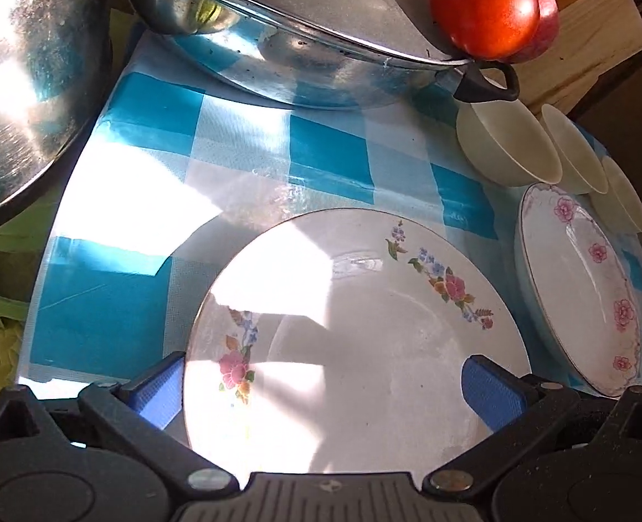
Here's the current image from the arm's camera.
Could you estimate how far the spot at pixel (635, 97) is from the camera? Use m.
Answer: 0.455 meters
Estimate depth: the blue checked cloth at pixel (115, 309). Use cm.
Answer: 15.5 centimeters
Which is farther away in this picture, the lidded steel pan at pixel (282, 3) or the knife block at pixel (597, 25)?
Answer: the knife block
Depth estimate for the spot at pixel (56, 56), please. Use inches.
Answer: 6.5 inches
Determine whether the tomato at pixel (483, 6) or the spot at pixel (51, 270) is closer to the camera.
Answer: the spot at pixel (51, 270)
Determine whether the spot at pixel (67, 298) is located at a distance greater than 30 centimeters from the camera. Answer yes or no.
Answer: no
